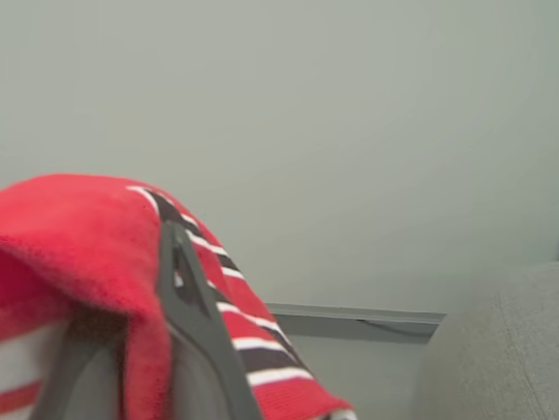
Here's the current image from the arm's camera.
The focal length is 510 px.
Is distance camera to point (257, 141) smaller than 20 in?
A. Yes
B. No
B. No
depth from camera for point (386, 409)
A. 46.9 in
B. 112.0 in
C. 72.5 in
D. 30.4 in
D. 30.4 in
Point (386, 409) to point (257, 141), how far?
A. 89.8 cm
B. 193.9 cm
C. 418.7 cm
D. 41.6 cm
D. 41.6 cm
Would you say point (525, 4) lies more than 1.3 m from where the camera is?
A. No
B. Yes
A. No
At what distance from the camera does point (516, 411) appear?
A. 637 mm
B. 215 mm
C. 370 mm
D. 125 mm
C. 370 mm
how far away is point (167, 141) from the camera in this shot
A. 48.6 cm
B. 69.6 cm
B. 69.6 cm
